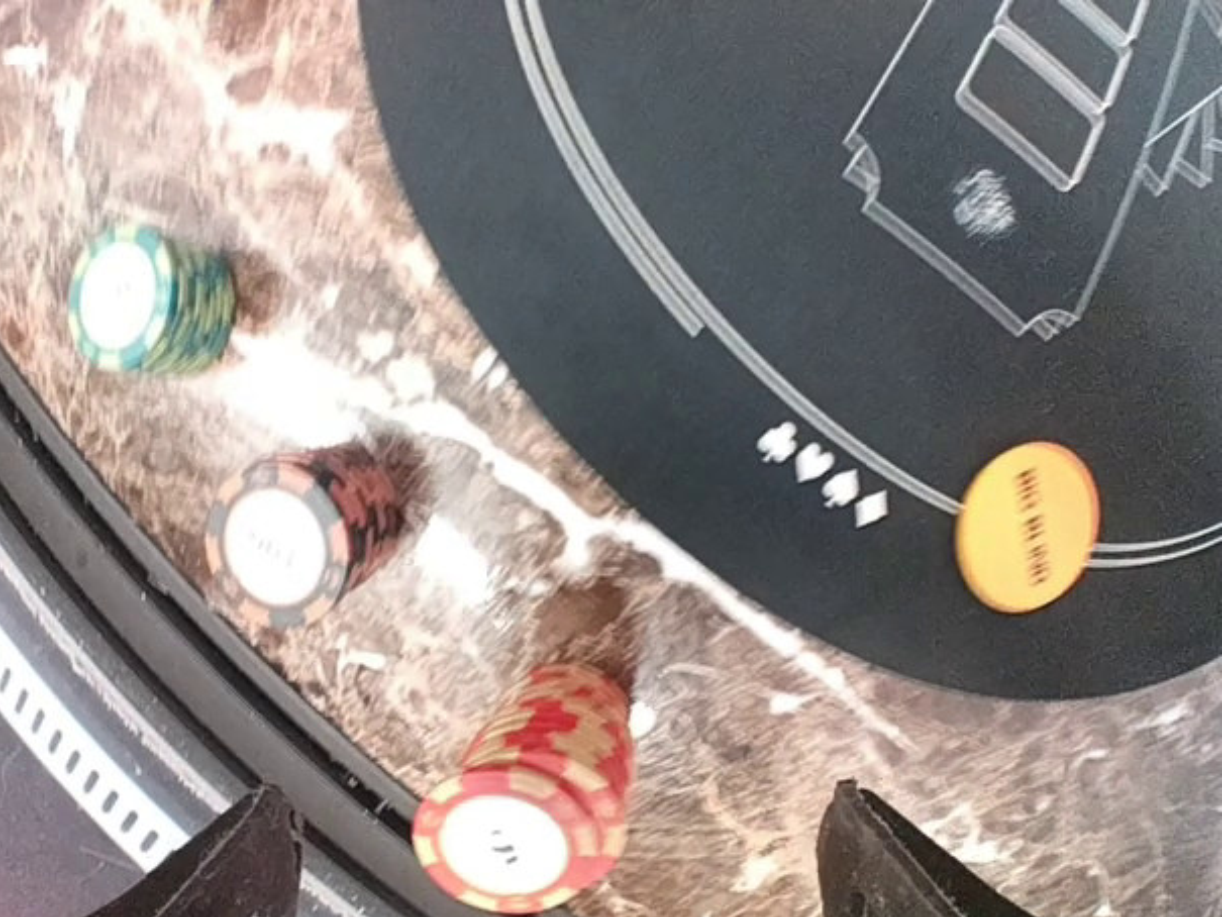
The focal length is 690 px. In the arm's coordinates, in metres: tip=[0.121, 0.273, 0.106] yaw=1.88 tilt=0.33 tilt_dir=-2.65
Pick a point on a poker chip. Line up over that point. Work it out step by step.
Poker chip: pixel (152, 301)
Spot straight below the gripper: (582, 632)
Offset right in the picture ≈ -0.110 m
Offset up in the picture ≈ 0.092 m
Picture right, in the arm's axes = (cos(yaw), sin(yaw)) = (cos(1.88), sin(1.88)) = (-0.304, 0.953)
Picture up, in the arm's axes = (-sin(yaw), cos(yaw)) = (-0.953, -0.304)
Move = offset right * picture right + offset up * picture up = -0.110 * (-0.304, 0.953) + 0.092 * (-0.953, -0.304) = (-0.054, -0.133) m
Target = tip + move = (0.121, 0.273) + (-0.054, -0.133) = (0.067, 0.140) m
Distance to move = sqrt((-0.054)^2 + (-0.133)^2) = 0.144 m
Lined up before the move (within 0.02 m)? 0.144 >= 0.02, so no
